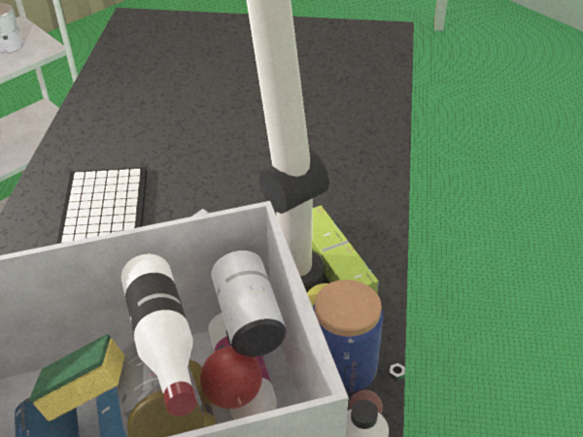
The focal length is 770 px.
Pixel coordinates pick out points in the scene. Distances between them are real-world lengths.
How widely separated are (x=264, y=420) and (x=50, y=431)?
0.998 feet

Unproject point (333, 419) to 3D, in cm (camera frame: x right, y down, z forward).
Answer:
(4.3, 20.3, 78.0)

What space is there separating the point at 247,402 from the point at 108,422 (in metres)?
0.171

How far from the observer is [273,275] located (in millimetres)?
1016

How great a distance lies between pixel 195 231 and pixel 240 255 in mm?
65

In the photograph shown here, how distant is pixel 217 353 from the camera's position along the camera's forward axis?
35.95 inches

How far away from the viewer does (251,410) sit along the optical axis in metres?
0.940

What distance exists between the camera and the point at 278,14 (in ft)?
2.866

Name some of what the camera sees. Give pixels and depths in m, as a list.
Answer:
- jar (351,330): 0.928 m
- sponge (78,378): 0.823 m
- bottle (160,328): 0.809 m

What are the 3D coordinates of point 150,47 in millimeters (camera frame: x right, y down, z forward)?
(-299, -363, 1648)

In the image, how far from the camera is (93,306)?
99.7cm

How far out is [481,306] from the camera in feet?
7.087

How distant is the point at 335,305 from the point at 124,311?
283 millimetres

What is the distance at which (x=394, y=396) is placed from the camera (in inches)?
39.99

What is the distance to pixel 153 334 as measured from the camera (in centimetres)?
80.6
